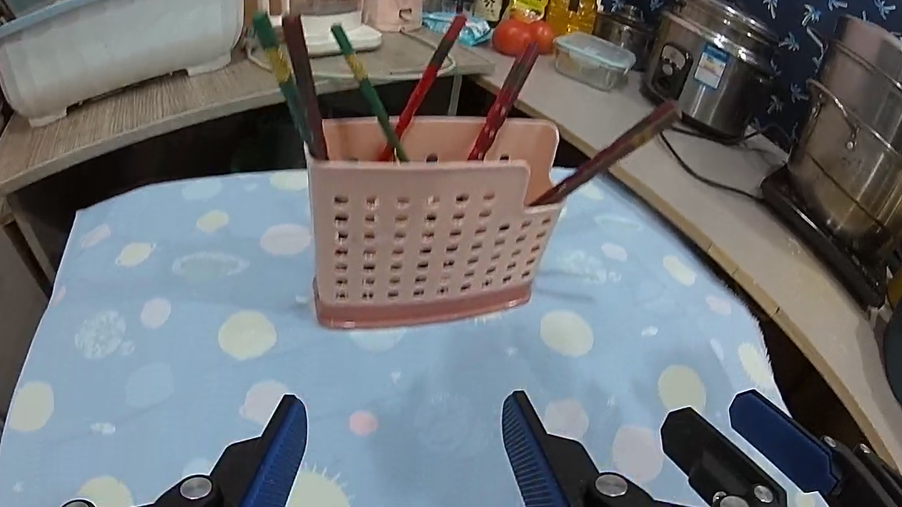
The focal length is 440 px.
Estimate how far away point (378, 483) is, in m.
0.26
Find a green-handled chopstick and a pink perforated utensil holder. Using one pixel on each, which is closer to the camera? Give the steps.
Green-handled chopstick: at (264, 30), depth ~ 17.1 cm
Pink perforated utensil holder: at (438, 236), depth ~ 29.4 cm
Comparison: 17.1 < 29.4
Closer: green-handled chopstick
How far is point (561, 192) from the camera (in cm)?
29.9
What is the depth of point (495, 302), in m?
0.37
